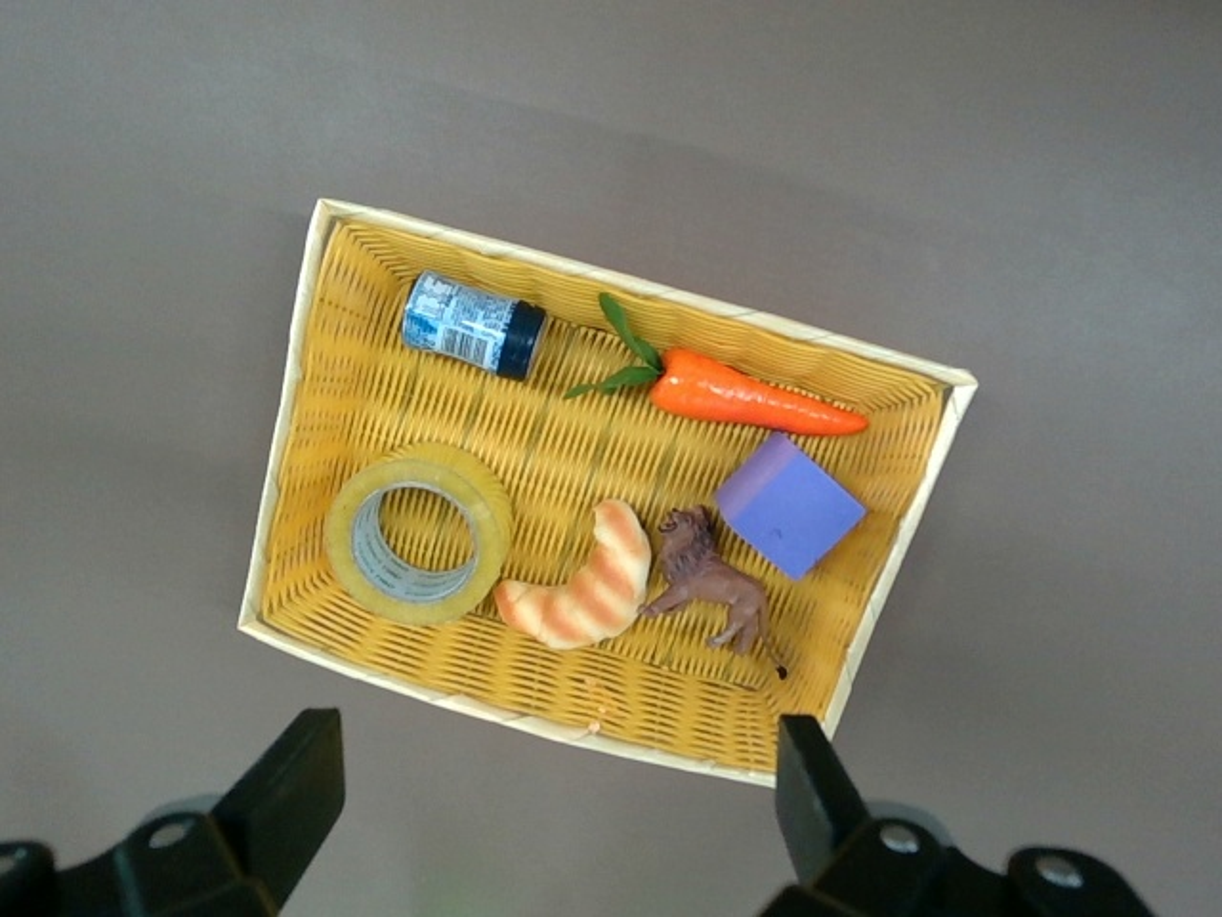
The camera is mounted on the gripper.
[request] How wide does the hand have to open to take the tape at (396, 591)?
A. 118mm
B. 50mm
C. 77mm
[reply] A
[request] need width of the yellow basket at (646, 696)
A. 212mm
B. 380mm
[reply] B
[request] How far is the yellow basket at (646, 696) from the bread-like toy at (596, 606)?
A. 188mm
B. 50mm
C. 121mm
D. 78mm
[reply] D
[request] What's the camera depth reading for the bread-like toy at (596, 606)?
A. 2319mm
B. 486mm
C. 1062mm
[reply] B
